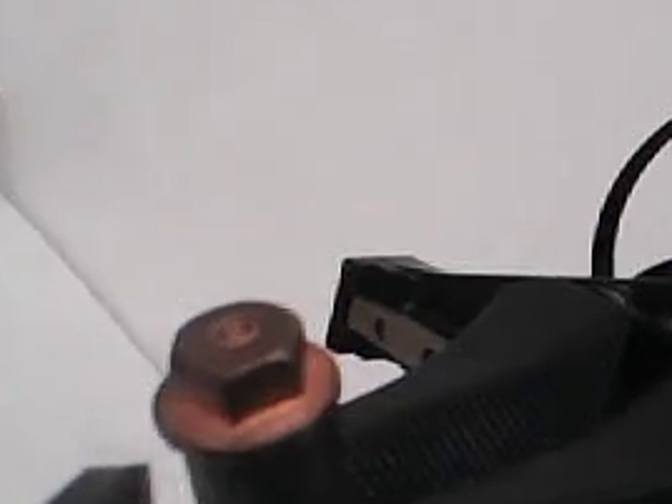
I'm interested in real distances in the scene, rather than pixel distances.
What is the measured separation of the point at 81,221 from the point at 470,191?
0.893ft

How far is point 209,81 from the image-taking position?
31.99 inches

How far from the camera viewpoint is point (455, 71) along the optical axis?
2.484 feet

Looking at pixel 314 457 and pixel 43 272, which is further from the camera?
pixel 43 272

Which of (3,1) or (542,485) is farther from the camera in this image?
(3,1)

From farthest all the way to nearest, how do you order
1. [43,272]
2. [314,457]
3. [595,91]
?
[43,272]
[595,91]
[314,457]

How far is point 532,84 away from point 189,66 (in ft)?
0.750

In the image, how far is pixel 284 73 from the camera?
0.795 m

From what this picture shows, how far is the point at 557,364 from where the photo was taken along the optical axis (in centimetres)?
17.7

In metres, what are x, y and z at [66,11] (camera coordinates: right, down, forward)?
(-0.181, -0.162, 0.843)

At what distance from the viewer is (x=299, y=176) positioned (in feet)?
2.617

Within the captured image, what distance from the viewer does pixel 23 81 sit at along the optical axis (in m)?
0.859

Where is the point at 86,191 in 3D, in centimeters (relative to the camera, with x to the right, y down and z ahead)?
(-16.9, -4.1, 85.0)

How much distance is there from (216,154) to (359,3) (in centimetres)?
13.7

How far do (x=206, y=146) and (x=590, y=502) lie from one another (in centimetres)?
68.6

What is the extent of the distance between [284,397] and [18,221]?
747 mm

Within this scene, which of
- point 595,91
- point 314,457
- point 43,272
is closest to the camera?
point 314,457

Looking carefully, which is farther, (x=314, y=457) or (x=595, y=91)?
(x=595, y=91)

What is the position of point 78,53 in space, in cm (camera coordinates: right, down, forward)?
(-17.3, -13.4, 84.3)

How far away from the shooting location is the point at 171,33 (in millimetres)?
818

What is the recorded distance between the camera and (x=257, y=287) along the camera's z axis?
2.671 feet

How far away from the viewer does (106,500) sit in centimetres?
10.7

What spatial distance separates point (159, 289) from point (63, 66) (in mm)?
165
